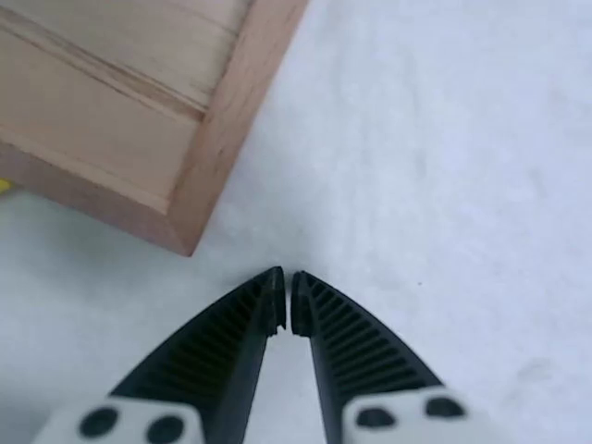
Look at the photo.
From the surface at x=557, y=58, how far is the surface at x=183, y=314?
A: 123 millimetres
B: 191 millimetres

A

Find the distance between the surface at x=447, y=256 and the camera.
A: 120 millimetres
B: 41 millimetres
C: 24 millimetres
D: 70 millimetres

A

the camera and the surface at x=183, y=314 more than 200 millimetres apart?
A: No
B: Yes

A

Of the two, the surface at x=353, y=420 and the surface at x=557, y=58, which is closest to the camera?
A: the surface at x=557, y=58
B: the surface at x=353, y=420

B

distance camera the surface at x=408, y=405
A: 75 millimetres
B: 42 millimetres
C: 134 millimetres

A

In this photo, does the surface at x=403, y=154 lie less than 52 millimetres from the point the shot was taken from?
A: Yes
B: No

B

